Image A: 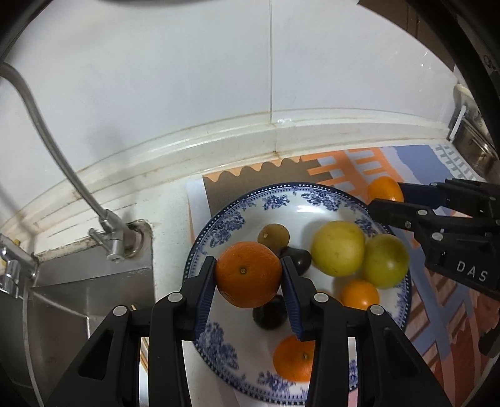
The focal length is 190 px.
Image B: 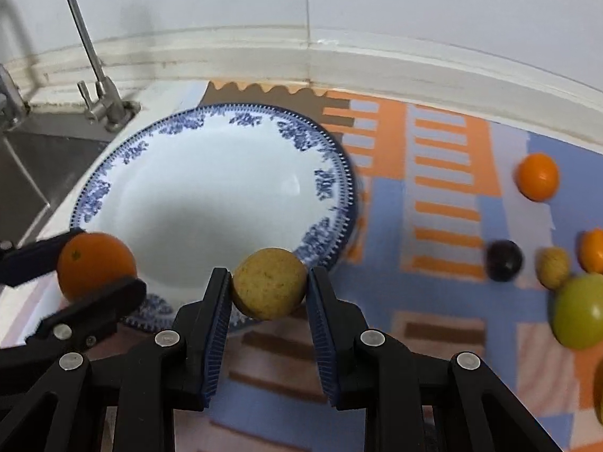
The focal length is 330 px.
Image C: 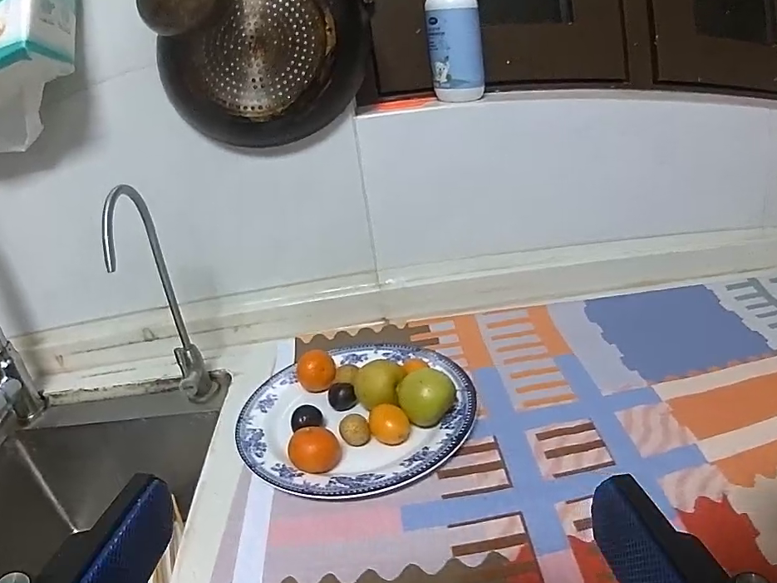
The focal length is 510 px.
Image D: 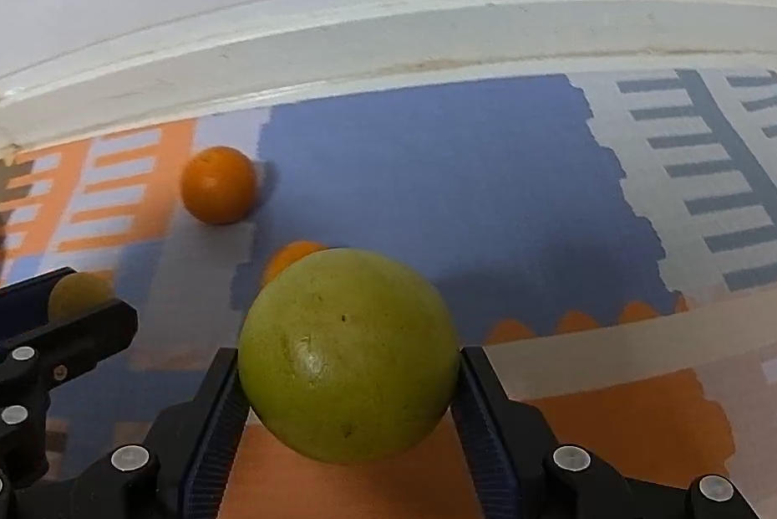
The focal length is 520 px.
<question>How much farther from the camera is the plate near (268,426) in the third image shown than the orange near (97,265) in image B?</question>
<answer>0.327 m.</answer>
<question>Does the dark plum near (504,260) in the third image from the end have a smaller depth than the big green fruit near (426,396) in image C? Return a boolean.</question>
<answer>True</answer>
